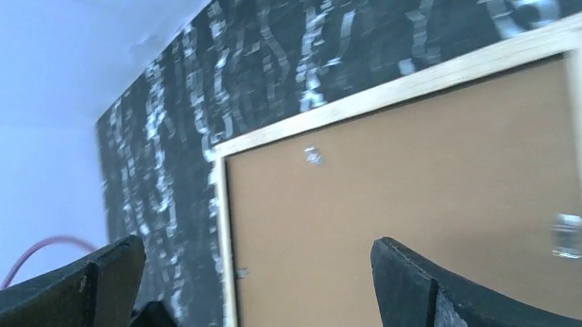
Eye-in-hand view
The gripper must shift which way to line up with the brown backing board located at 447,174, left or right? Answer: right
How far forward along the tool axis does the brown backing board located at 447,174 sit relative to the gripper's fingertips, in centimeters? Roughly is fine. Say it as you would aloud. Answer: nine centimetres
